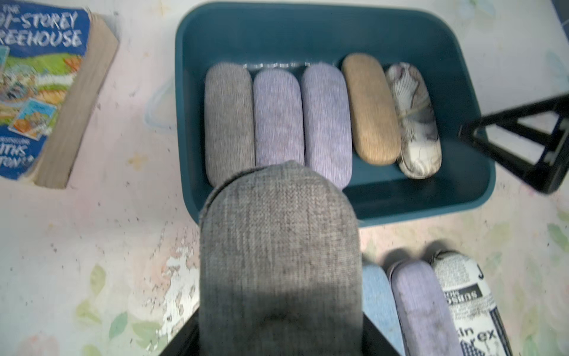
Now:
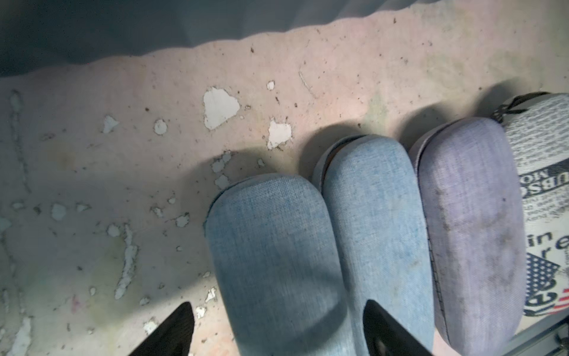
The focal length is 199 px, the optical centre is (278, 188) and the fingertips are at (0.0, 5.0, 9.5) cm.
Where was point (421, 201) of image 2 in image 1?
[393, 297]
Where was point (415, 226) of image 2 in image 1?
[389, 309]
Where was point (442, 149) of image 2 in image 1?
[400, 272]
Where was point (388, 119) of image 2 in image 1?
[377, 252]
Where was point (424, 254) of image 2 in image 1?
[396, 326]
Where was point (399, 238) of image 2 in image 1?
[381, 313]
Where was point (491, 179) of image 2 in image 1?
[424, 291]
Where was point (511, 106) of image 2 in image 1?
[437, 255]
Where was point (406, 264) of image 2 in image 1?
[386, 329]
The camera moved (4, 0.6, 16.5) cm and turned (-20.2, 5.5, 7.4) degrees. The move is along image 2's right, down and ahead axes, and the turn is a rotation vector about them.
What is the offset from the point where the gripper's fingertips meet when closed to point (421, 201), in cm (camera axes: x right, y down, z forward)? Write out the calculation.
Same point in image 1: (393, 297)
Lens distortion: small
Without the rotation = (393, 297) rotated by (20.2, -5.5, -7.4) degrees = (366, 203)
Disparity in x = 366 - 421 = -55 px
Pixels from centre = 366 - 278 = 88 px
Depth = (focal length * move right - pixels from centre * move ahead) / disparity = (199 * 4 - 88 * 16.5) / (-55) = (796 - 1452) / (-55) = -656 / (-55) = 11.9 cm
Right of the camera = (x - centre x) * depth / focal length = (421 - 278) * 11.9 / 199 = 8.6 cm
Down from the camera = (y - centre y) * depth / focal length = (201 - 188) * 11.9 / 199 = 0.8 cm
From the fingertips = (right, down, depth) - fingertips = (8.6, 0.8, 11.9) - (0.0, 5.0, 9.5) = (8.6, -4.2, 2.4) cm
Between the fingers? no
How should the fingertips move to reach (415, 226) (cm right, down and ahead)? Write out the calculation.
Same point in image 1: (389, 309)
Lens distortion: small
Without the rotation = (389, 309) rotated by (20.2, -5.5, -7.4) degrees = (362, 213)
Disparity in x = 362 - 415 = -53 px
Pixels from centre = 362 - 278 = 84 px
Depth = (focal length * move right - pixels from centre * move ahead) / disparity = (199 * 4 - 84 * 16.5) / (-53) = (796 - 1386) / (-53) = -590 / (-53) = 11.1 cm
Right of the camera ≈ 7.6 cm
Down from the camera ≈ 1.9 cm
From the fingertips = (right, down, depth) - fingertips = (7.6, 1.9, 11.1) - (0.0, 5.0, 9.5) = (7.6, -3.1, 1.6) cm
Between the fingers? no
